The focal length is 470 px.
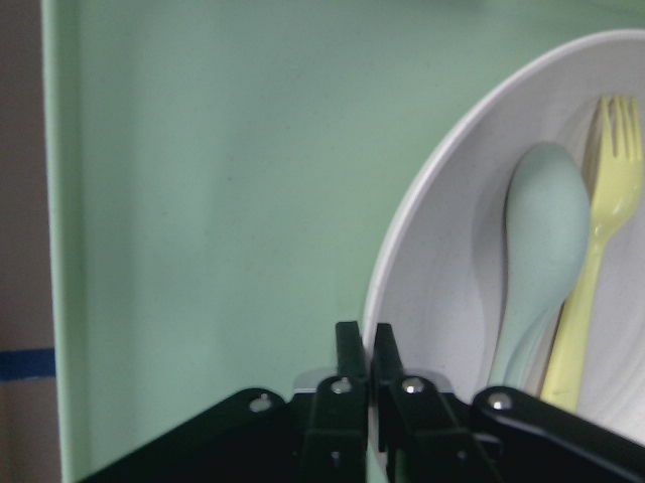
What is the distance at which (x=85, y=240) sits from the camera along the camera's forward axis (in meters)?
0.14

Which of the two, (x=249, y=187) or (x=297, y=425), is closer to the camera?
(x=297, y=425)

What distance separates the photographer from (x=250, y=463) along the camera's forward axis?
104mm

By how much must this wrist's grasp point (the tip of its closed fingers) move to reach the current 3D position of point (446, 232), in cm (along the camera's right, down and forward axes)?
(2.9, -4.1, 0.3)

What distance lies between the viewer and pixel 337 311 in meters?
0.17

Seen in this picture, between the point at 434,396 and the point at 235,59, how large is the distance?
10.7cm

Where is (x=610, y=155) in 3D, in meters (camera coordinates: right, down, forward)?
(0.103, -0.031, 0.174)

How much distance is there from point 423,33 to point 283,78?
50 millimetres

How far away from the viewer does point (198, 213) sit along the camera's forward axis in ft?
0.47

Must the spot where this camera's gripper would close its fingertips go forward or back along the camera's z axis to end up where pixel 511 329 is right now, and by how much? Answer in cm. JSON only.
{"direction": "forward", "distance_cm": 2.5}

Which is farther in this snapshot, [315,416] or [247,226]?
[247,226]

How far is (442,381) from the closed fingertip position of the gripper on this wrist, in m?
0.04

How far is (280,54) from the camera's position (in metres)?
0.14

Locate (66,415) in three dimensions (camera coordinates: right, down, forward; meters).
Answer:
(-0.085, 0.057, 0.151)

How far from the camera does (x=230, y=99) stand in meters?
0.14

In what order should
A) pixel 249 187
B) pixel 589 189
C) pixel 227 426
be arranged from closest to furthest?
1. pixel 227 426
2. pixel 249 187
3. pixel 589 189

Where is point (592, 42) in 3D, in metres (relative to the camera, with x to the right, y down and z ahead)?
(0.085, -0.064, 0.153)

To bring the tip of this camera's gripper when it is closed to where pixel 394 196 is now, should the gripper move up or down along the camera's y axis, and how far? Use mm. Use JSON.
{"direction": "up", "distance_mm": 54}

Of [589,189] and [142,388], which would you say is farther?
[589,189]

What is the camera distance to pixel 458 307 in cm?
17.5

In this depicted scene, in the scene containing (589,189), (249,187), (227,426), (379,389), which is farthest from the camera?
(589,189)

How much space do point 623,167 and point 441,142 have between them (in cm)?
7.6

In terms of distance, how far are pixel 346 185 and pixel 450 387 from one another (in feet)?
0.28

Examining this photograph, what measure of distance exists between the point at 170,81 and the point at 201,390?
100mm

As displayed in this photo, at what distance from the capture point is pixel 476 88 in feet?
0.54

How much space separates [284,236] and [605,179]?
0.12 meters

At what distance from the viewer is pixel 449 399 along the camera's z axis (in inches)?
4.47
